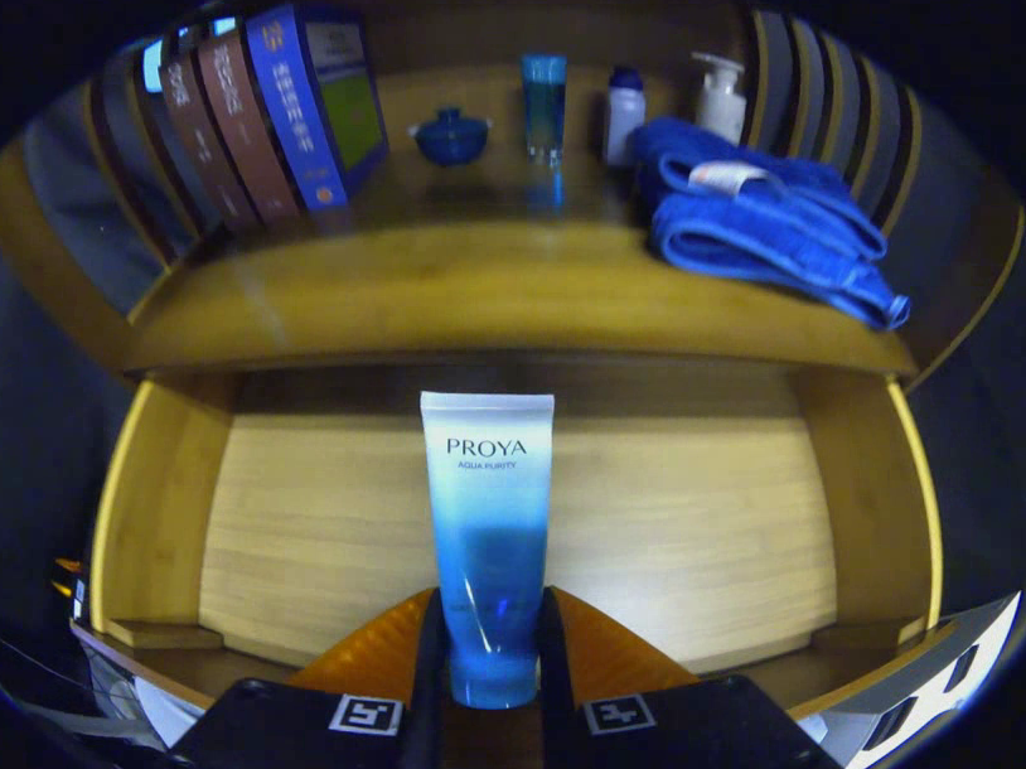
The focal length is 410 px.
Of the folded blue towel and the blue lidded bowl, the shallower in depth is the folded blue towel.
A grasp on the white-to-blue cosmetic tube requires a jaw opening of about 3.6 cm.
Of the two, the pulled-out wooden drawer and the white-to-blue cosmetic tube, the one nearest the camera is the white-to-blue cosmetic tube.
